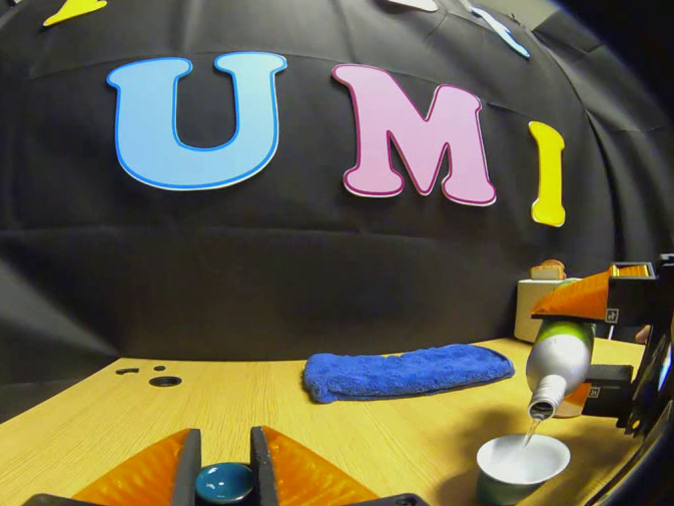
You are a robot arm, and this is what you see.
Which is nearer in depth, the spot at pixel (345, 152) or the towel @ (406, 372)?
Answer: The towel @ (406, 372) sits closer.
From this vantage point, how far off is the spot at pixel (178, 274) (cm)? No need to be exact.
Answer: The depth is 51 cm.
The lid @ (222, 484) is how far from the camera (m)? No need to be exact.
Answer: 0.08 m from the camera.
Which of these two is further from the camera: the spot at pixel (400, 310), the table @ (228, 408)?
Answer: The spot at pixel (400, 310) is further away.
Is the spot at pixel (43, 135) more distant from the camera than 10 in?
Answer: Yep
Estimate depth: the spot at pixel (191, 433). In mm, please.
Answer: 111 mm or so.
